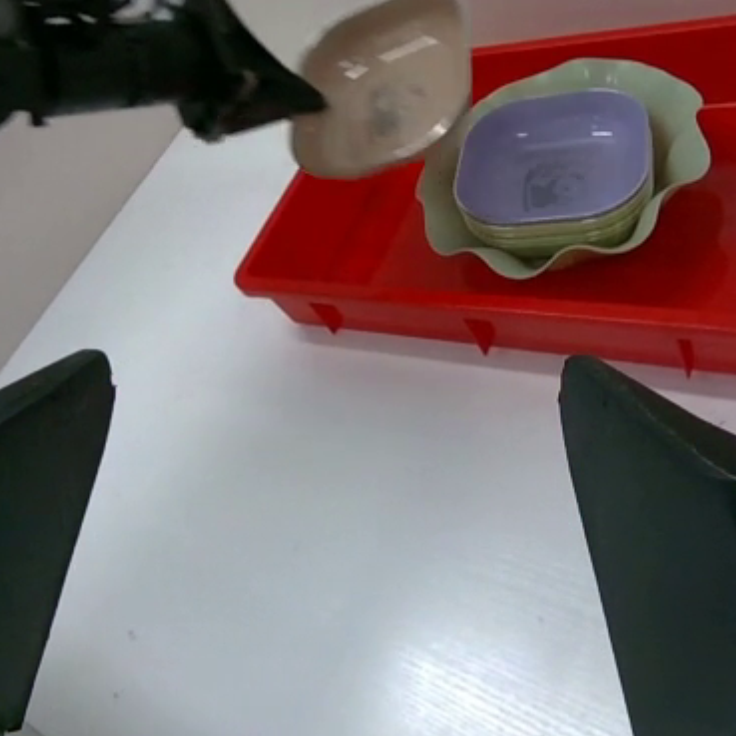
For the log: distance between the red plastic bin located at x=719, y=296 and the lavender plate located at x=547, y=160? approx. 17.8 cm
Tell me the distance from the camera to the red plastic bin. approx. 53.1 cm
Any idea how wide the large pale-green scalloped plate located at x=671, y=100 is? approx. 21.2 cm
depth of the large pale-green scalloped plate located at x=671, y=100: approx. 58.5 cm
